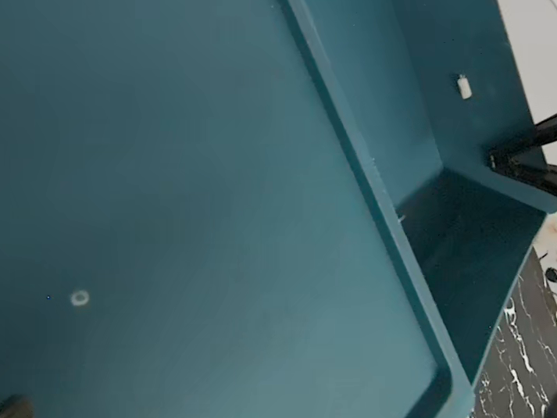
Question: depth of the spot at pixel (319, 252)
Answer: 161 millimeters

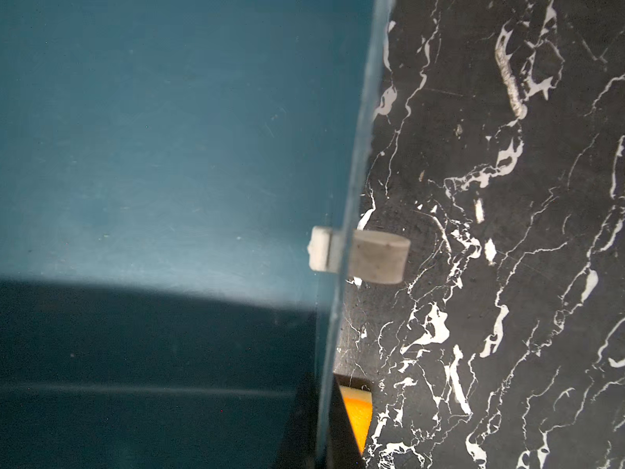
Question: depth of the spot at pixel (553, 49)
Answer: 190 millimeters

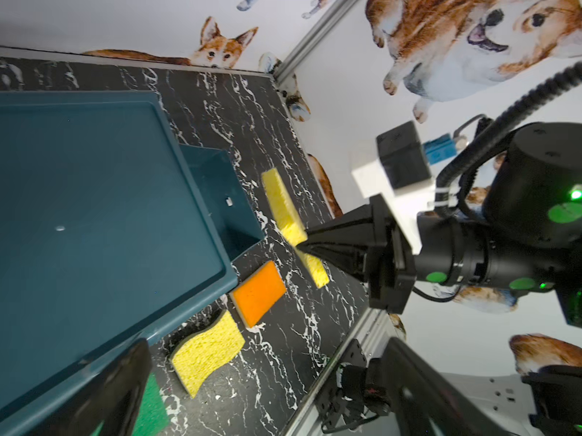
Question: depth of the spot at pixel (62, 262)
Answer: 138 millimeters

